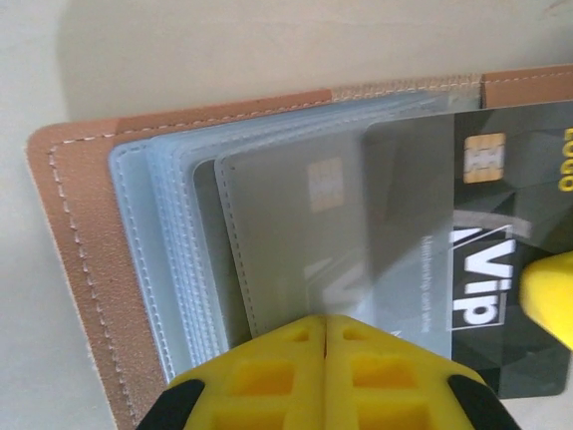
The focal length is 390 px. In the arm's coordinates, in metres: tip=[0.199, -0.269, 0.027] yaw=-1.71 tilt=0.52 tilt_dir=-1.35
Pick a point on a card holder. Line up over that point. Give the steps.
Card holder: pixel (75, 251)
Going straight down, the gripper lands at: (303, 310)
Offset right in the image ~ -0.048 m
Offset up in the image ~ 0.029 m
Image right, in the arm's axes = (cos(yaw), sin(yaw)) = (cos(-1.71), sin(-1.71)) = (-0.139, -0.990)
Image up, in the arm's axes = (-sin(yaw), cos(yaw)) = (0.990, -0.139)
Move = offset right * image right + offset up * image up = -0.048 * (-0.139, -0.990) + 0.029 * (0.990, -0.139) = (0.035, 0.043) m
New position = tip + move = (0.199, -0.269) + (0.035, 0.043) = (0.234, -0.226) m
Length of the move = sqrt(0.035**2 + 0.043**2) = 0.055 m
Lined up before the move (within 0.02 m)? 0.055 >= 0.02, so no
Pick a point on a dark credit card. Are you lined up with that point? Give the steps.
Dark credit card: pixel (518, 202)
Going straight down, the gripper lands at: (303, 310)
Offset right in the image ~ 0.043 m
Offset up in the image ~ 0.031 m
Image right, in the arm's axes = (cos(yaw), sin(yaw)) = (cos(-1.71), sin(-1.71)) = (-0.139, -0.990)
Image up, in the arm's axes = (-sin(yaw), cos(yaw)) = (0.990, -0.139)
Move = offset right * image right + offset up * image up = 0.043 * (-0.139, -0.990) + 0.031 * (0.990, -0.139) = (0.025, -0.047) m
New position = tip + move = (0.199, -0.269) + (0.025, -0.047) = (0.224, -0.316) m
Length of the move = sqrt(0.025**2 + (-0.047)**2) = 0.053 m
Lined up (within 0.02 m)? 0.053 >= 0.02, so no
